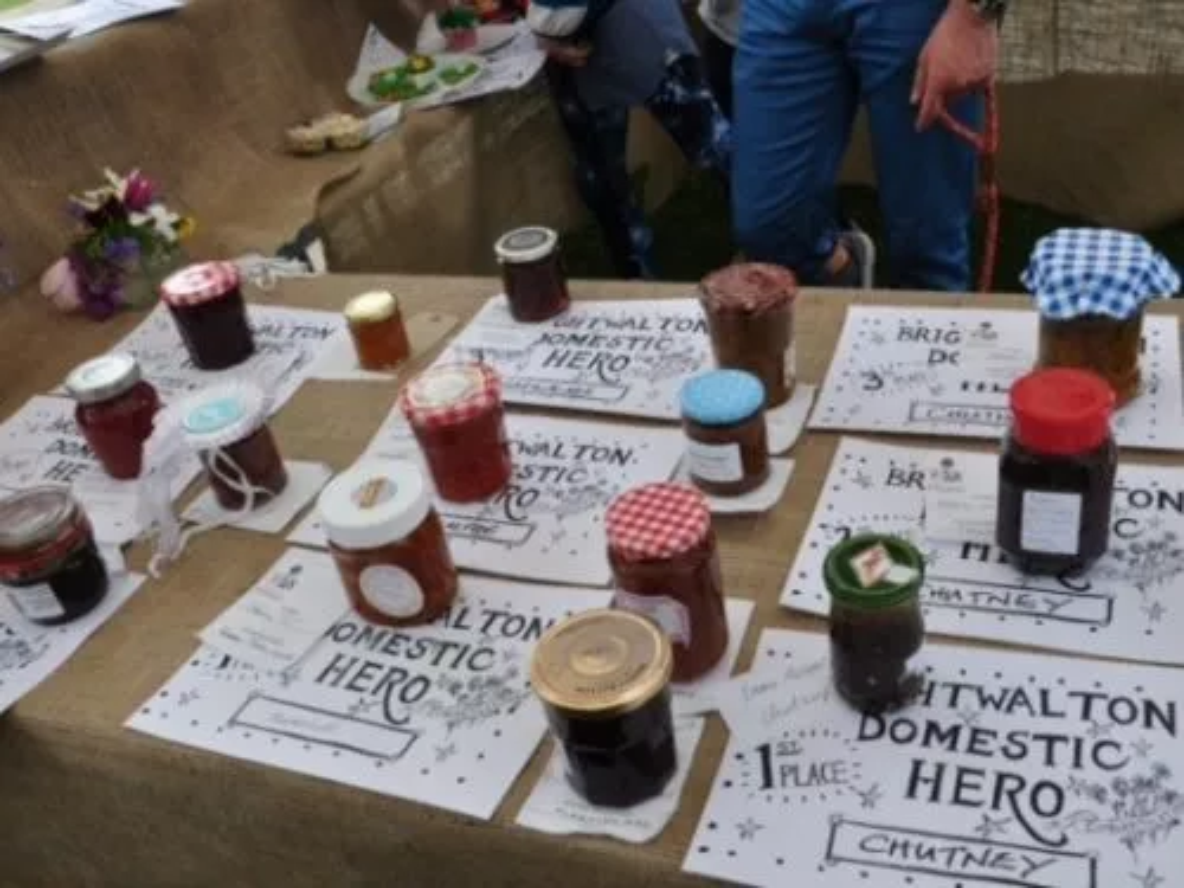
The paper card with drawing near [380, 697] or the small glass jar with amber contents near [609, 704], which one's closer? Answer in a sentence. Of the small glass jar with amber contents near [609, 704] and the paper card with drawing near [380, 697], the one in front from the camera's view is the small glass jar with amber contents.
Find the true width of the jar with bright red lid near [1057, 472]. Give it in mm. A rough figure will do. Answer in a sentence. In reality, the jar with bright red lid near [1057, 472] is 68 mm wide.
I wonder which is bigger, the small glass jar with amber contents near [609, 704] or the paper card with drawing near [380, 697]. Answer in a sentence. Out of the small glass jar with amber contents near [609, 704] and the paper card with drawing near [380, 697], the one that is bigger in person is the paper card with drawing.
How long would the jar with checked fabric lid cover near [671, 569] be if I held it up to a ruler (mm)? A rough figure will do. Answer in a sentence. End to end, the jar with checked fabric lid cover near [671, 569] spans about 117 mm.
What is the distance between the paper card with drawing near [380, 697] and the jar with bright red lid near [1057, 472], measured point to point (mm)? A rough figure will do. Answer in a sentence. Measured in 3D, the distance from the paper card with drawing near [380, 697] to the jar with bright red lid near [1057, 472] is 441 mm.
